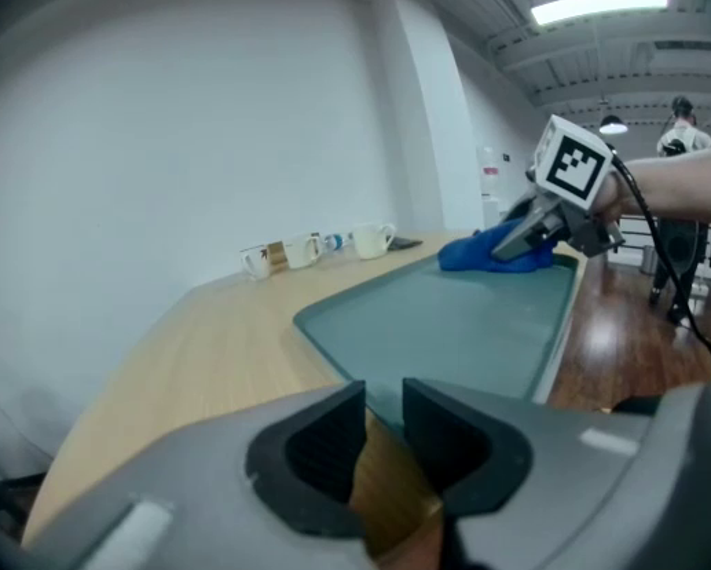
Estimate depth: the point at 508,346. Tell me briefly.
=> The point at 508,346 is at a depth of 13.1 cm.
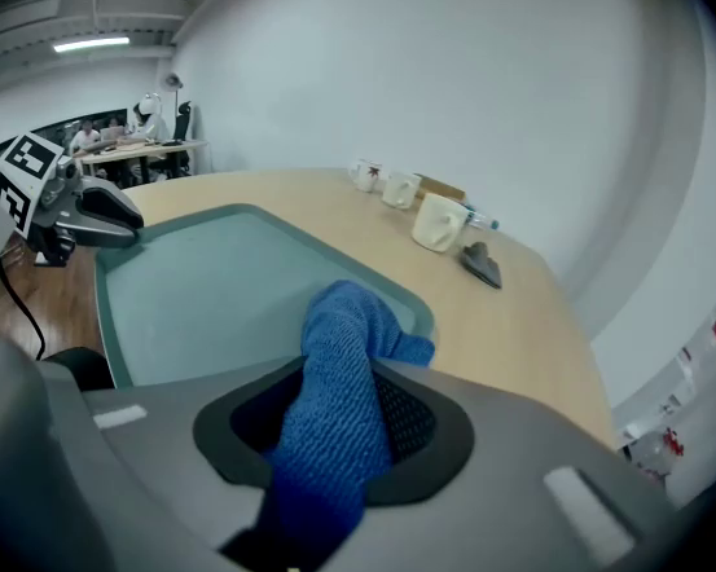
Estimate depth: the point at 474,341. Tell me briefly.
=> The point at 474,341 is at a depth of 19.9 cm.
